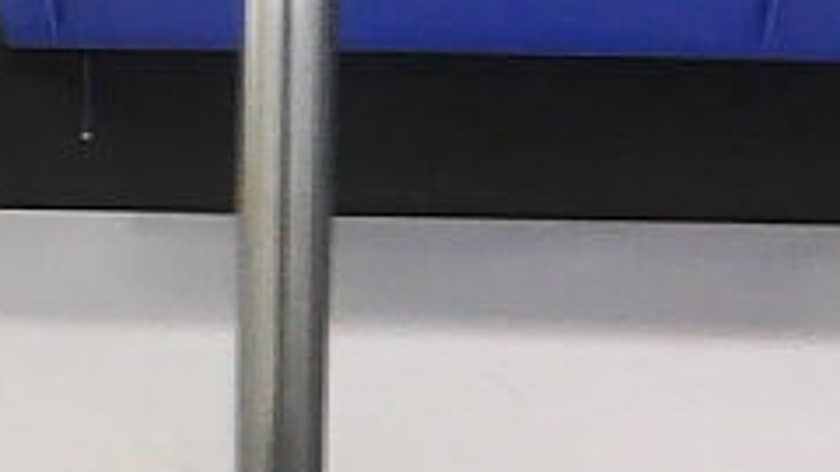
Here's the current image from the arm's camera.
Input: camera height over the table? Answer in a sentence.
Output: The lens's height over the table is 19.7 inches.
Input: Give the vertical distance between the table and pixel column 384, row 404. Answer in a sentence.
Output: Relative to the table, the height of pixel column 384, row 404 is 0.0 inches.
